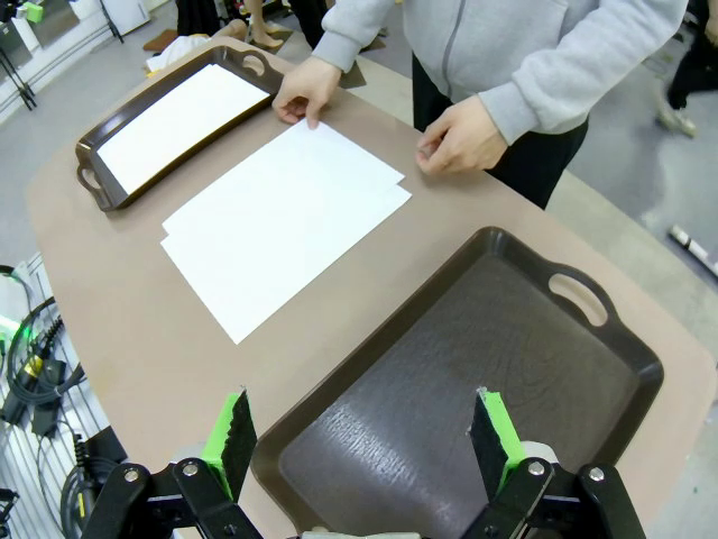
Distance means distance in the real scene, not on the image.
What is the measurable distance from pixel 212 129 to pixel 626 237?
1.417m

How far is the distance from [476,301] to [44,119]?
3.555 m

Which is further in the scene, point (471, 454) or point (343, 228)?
point (343, 228)

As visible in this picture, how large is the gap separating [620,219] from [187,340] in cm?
152.0

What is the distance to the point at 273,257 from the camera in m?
0.535

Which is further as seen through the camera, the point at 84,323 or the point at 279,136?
the point at 279,136

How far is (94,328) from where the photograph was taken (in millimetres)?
523

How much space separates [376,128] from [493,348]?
38.3 centimetres

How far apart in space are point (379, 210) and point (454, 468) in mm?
329

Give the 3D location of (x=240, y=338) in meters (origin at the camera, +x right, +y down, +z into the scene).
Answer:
(-0.137, 0.068, 0.489)

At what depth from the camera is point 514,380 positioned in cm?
39.0

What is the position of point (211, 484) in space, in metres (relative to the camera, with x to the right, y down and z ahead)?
(-0.033, 0.048, 0.085)

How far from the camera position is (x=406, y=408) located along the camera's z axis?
15.95 inches

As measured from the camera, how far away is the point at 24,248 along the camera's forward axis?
1698 mm

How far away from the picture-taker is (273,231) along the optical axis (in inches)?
21.87

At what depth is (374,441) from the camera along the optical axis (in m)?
0.397

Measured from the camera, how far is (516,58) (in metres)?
0.459

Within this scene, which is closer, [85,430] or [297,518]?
[297,518]

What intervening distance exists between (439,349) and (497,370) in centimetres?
6.6

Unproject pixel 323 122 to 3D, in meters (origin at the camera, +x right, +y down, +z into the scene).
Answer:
(-0.046, -0.265, 0.641)

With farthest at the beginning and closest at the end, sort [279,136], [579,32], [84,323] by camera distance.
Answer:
1. [279,136]
2. [84,323]
3. [579,32]

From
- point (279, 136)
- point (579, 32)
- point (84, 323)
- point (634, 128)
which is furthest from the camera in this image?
point (634, 128)

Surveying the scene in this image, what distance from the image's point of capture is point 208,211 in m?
0.606
